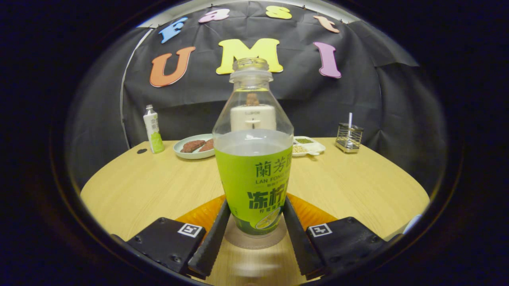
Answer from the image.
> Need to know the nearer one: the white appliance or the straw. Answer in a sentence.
Of the straw and the white appliance, the one nearer the lens is the white appliance.
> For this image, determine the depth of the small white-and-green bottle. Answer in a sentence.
Judging by eye, the small white-and-green bottle is 13.8 inches from the camera.
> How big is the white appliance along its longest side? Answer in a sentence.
The longest measurement of the white appliance is around 1.2 inches.
